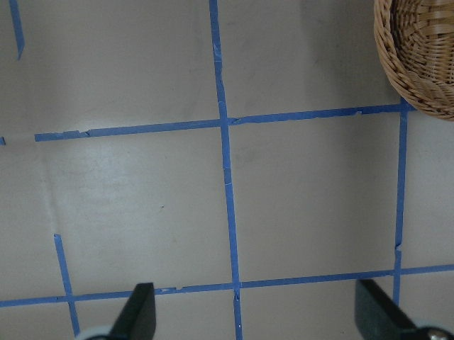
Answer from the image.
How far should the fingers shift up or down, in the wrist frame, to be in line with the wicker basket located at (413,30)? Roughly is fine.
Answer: 200 millimetres up
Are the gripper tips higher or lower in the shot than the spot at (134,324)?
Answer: higher
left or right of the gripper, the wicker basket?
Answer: right
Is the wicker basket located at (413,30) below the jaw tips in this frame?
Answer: no
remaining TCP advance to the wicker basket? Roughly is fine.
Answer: about 261 millimetres
